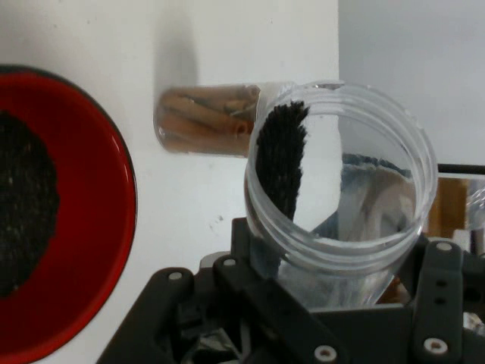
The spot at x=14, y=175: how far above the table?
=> 1.6 cm
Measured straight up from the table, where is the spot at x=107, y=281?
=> 5.8 cm
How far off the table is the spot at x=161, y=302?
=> 19.6 cm
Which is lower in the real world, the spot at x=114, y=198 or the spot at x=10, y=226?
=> the spot at x=10, y=226
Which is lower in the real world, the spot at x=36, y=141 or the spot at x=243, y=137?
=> the spot at x=36, y=141
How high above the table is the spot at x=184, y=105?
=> 3.0 cm
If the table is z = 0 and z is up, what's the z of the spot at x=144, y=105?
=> 0.0 cm
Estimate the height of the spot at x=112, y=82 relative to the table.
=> 0.0 cm
